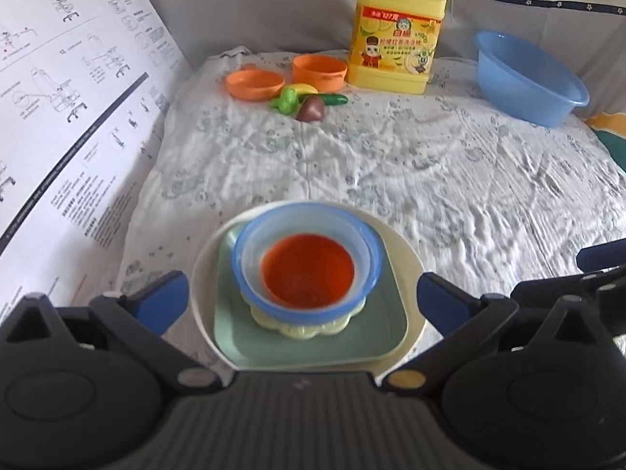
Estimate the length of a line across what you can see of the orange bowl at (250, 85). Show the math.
Actual span ~ 9.2 cm
Edges: (225, 85), (283, 85)
Apparent span = 283 - 225 = 58 px
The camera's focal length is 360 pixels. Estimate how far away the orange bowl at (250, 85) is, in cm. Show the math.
Depth = focal length * actual span / apparent span = 360 * 9.2 / 58 = 57.1 cm
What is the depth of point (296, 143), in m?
0.45
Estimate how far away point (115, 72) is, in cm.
45.5
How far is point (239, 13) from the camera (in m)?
0.67
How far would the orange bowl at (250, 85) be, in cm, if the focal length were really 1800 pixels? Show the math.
Depth = focal length * actual span / apparent span = 1800 * 9.2 / 58 = 285.5 cm
